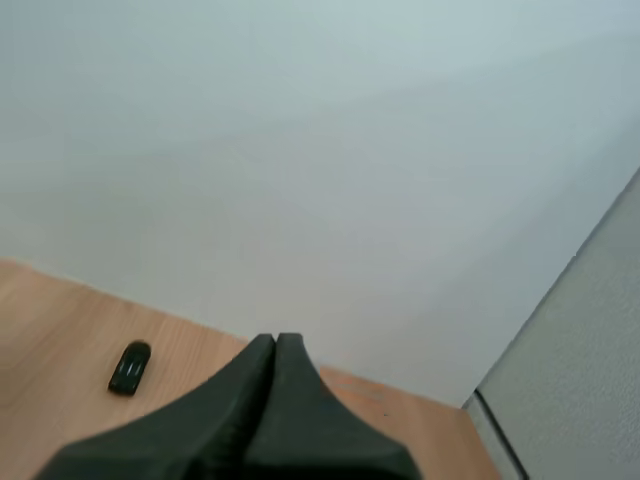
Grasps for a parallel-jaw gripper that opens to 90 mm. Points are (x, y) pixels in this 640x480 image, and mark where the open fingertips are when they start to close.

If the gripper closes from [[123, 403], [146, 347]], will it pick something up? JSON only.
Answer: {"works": true}

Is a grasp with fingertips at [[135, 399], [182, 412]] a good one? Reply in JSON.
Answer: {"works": false, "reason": "misses"}

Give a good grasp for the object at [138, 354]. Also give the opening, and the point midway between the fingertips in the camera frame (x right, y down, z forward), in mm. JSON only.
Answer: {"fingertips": [[107, 365], [152, 378]], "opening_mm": 49, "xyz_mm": [-208, 139, 417]}

